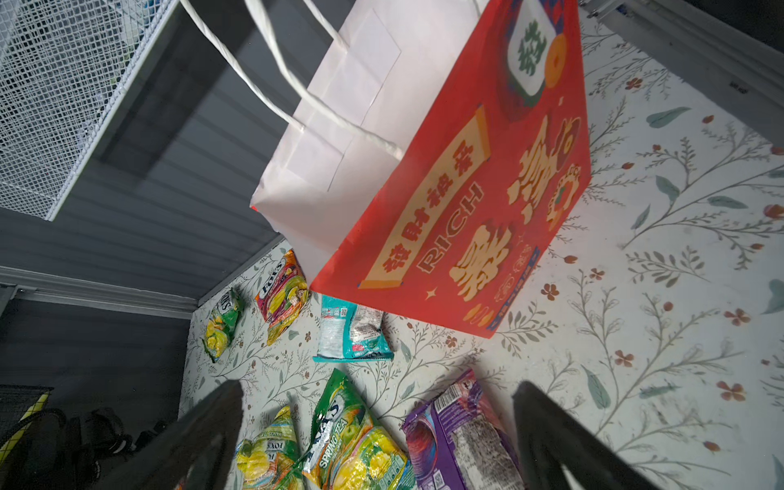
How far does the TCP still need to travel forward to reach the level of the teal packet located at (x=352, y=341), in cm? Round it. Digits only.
23

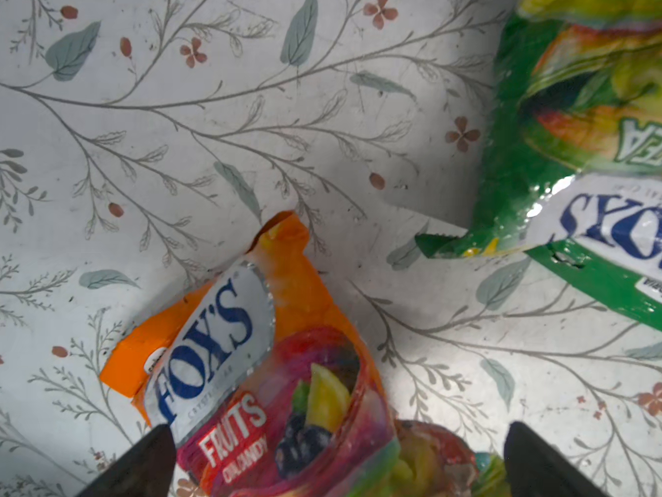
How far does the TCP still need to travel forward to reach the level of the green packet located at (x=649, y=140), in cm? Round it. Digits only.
3

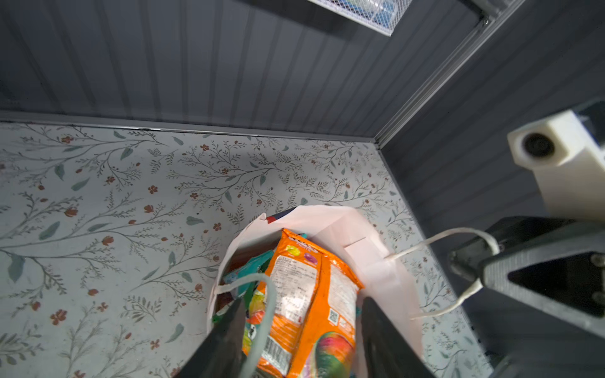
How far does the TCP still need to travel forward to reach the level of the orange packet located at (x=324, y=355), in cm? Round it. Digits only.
5

